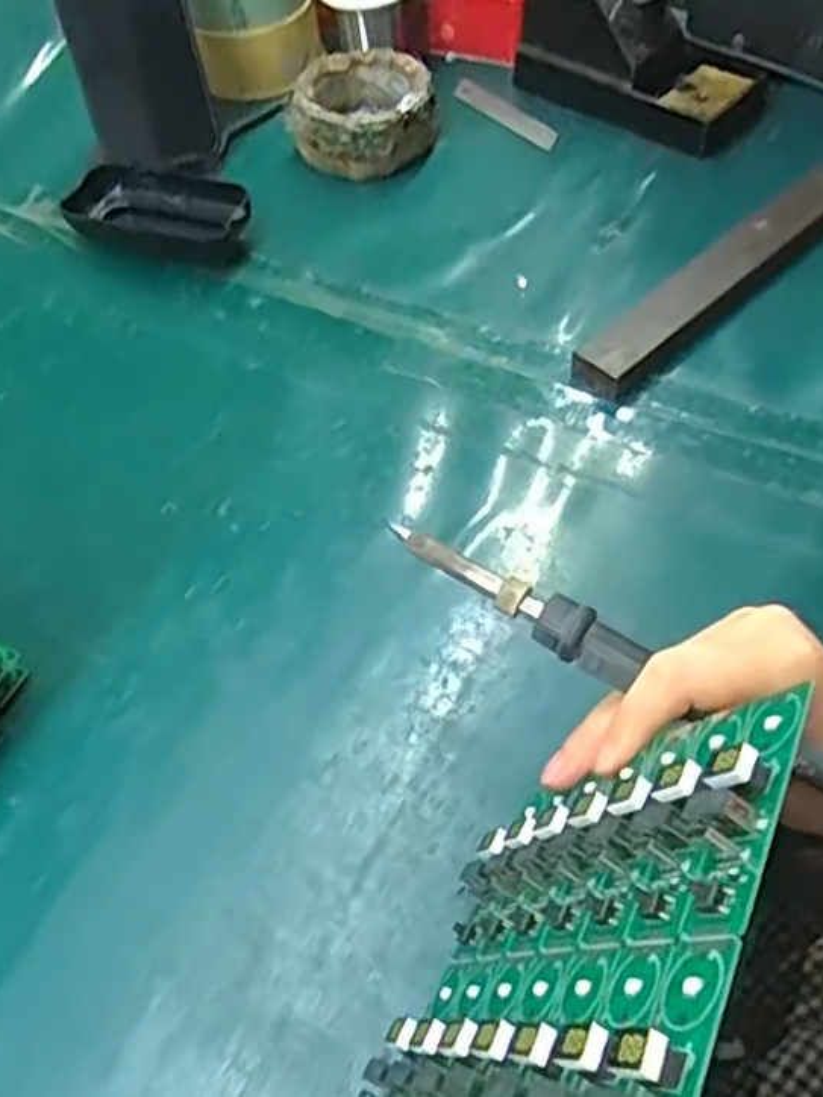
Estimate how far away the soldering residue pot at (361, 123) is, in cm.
60.4
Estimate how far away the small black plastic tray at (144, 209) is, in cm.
57.0
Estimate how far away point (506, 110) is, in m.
0.63
